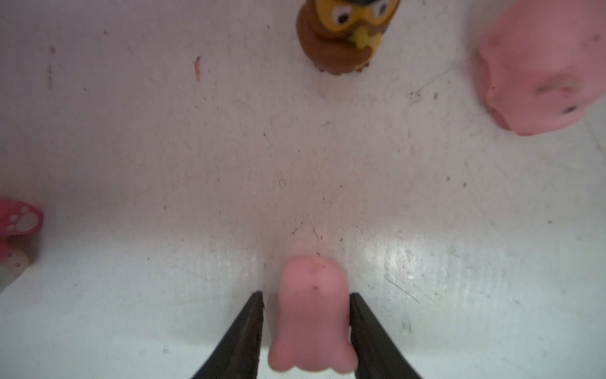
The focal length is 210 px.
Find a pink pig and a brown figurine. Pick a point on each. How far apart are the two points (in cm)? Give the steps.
Pink pig: pixel (541, 51), depth ≈ 6.8 cm
Brown figurine: pixel (341, 28), depth ≈ 5.9 cm
Offset in the image plane ≈ 6.6 cm
Depth offset = 6.8 - 5.9 = 0.9 cm
Total distance = sqrt(offset in the image plane^2 + depth offset^2) = sqrt(6.6^2 + 0.9^2) = 6.7 cm
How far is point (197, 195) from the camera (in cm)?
9.9
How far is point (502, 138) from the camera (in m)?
0.089
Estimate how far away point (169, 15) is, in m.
0.090
